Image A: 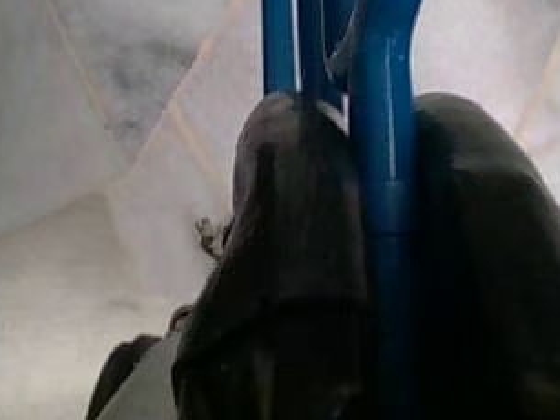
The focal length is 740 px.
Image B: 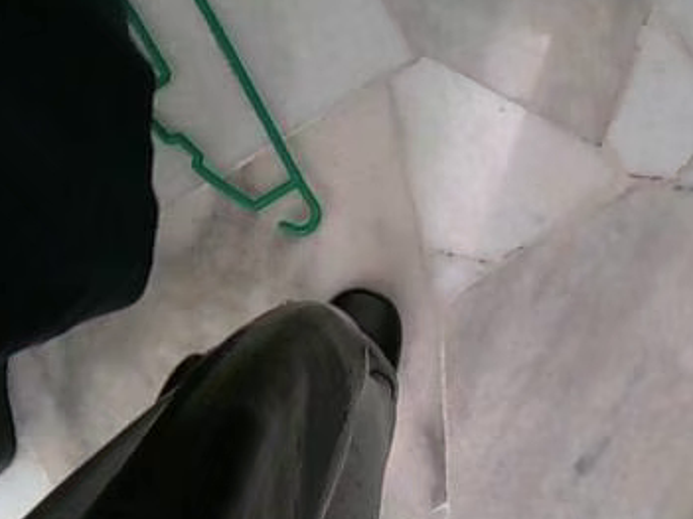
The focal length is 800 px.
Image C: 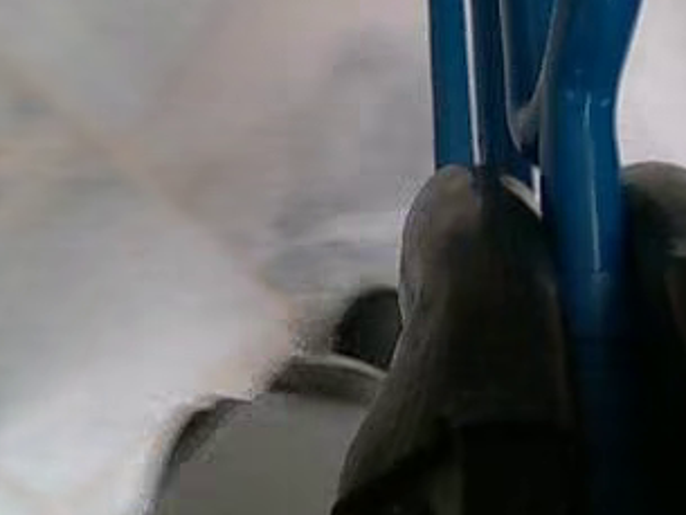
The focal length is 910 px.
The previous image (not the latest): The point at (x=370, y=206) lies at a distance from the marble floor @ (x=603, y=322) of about 208 mm.
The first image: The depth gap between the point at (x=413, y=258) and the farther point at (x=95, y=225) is 585 mm.
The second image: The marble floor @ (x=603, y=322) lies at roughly 625 mm from the camera.
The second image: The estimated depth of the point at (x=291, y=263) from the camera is 636 mm.
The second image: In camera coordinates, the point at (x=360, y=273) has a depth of 634 mm.
